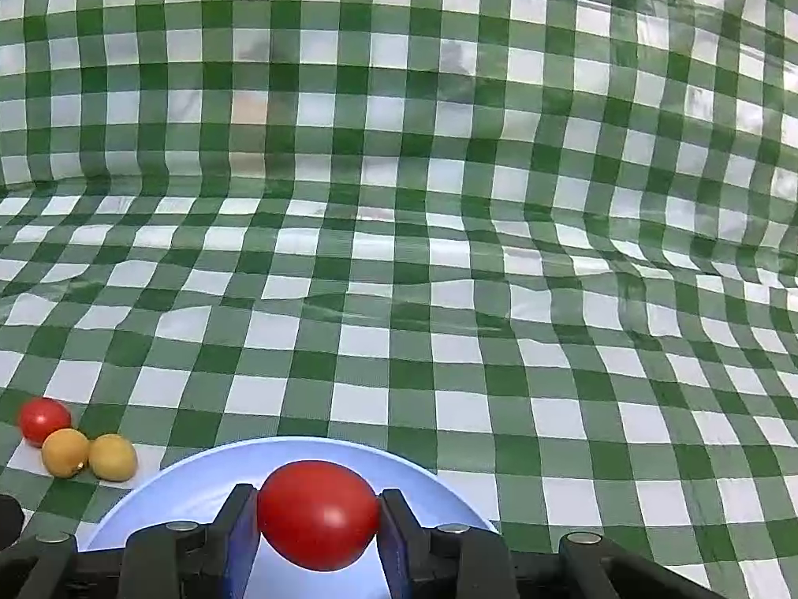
Someone meant to say 'the left one' of the yellow fruit near [111, 458] and the red tomato near [317, 511], as the camera sees them, but said 'the right one' by mistake. Which did they intend, the red tomato near [317, 511] or the yellow fruit near [111, 458]?
1) the red tomato 2) the yellow fruit
2)
To tow the yellow fruit near [111, 458] toward the nearer side edge of the picture, do you pull it right?
1) no 2) yes
1)
If the red tomato near [317, 511] gets picked up only if it is not closer to the camera than the yellow fruit near [111, 458], does the red tomato near [317, 511] get picked up?
1) no 2) yes
1)
